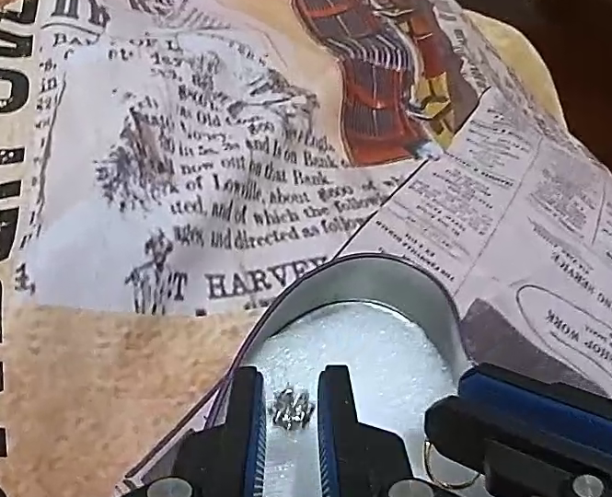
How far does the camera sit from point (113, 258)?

0.175 metres

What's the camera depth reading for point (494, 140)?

0.296 metres

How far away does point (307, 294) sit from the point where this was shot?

0.176 metres

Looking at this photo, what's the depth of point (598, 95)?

1.609 metres

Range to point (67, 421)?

0.149 metres

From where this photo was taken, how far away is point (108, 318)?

0.169 metres

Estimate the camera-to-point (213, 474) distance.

0.085 metres

